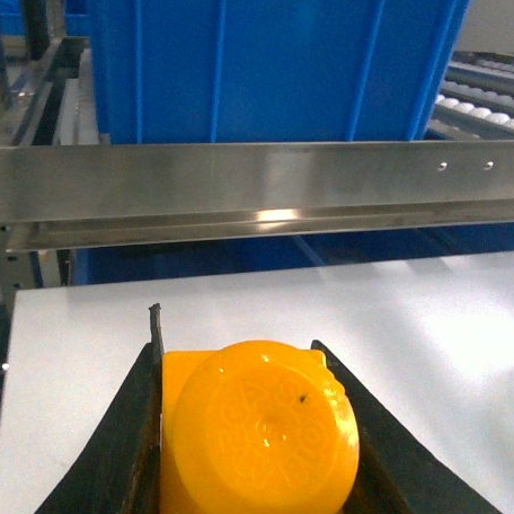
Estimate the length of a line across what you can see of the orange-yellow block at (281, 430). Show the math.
Physical span ≈ 3.1 cm
Edges: (162, 430), (357, 430)
Span in the image = 357 - 162 = 195 px
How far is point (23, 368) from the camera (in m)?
0.422
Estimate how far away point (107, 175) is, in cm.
39.9
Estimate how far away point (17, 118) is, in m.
0.453
